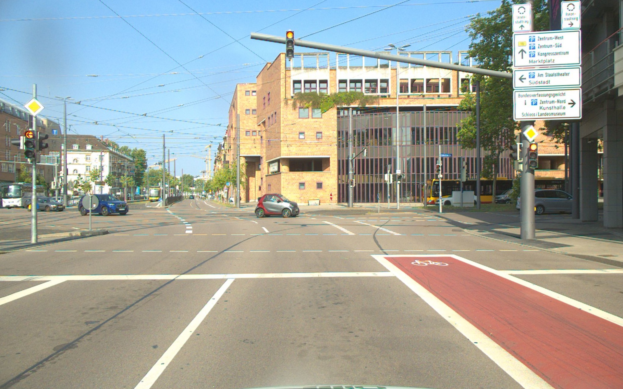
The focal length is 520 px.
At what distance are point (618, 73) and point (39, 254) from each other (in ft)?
56.6

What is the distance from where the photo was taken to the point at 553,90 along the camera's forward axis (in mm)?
17973

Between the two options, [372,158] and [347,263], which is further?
[372,158]

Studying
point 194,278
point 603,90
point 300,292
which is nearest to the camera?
point 300,292

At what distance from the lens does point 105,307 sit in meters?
6.92

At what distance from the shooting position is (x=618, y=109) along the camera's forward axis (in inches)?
806

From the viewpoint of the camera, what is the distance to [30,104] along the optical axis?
1569 centimetres

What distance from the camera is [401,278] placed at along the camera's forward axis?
9.38 meters

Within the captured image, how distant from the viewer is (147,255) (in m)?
12.5

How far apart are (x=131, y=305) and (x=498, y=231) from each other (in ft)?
57.3

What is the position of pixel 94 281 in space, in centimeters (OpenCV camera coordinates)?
(-376, 146, 889)

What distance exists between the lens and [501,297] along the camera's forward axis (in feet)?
25.3

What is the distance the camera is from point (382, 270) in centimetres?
1034

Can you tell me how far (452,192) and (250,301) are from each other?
44.4m

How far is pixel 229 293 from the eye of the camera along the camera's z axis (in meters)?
7.98

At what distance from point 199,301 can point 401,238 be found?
12248 millimetres

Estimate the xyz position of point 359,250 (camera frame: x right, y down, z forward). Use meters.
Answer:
(1.16, 1.52, 14.08)

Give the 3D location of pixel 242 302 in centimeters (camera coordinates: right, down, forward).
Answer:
(-103, 148, 732)

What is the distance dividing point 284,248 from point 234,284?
5.92 m

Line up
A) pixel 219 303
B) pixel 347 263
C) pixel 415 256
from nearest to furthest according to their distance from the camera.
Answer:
pixel 219 303 → pixel 347 263 → pixel 415 256

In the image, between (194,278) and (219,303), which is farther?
(194,278)

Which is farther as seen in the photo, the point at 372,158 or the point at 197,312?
the point at 372,158

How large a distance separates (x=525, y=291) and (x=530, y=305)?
1.05 meters
